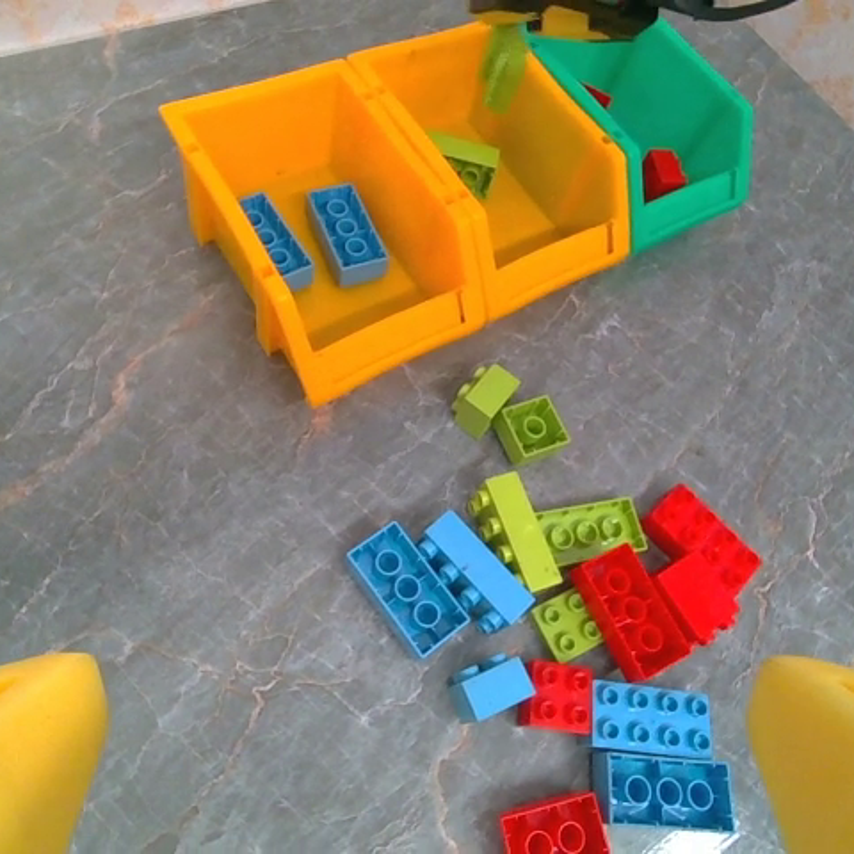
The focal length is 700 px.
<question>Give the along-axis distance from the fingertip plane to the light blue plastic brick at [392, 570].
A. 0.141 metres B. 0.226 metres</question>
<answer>B.</answer>
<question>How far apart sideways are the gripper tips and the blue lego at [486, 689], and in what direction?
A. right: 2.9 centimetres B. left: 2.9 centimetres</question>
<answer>A.</answer>
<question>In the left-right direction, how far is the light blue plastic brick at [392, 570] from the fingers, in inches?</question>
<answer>left: 0.7 inches</answer>
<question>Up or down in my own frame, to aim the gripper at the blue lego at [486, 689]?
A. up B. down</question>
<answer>B.</answer>
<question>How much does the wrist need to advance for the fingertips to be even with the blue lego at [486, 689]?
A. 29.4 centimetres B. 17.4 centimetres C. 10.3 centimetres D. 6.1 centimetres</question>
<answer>B.</answer>
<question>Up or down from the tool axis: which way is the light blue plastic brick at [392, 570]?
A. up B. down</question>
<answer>B.</answer>
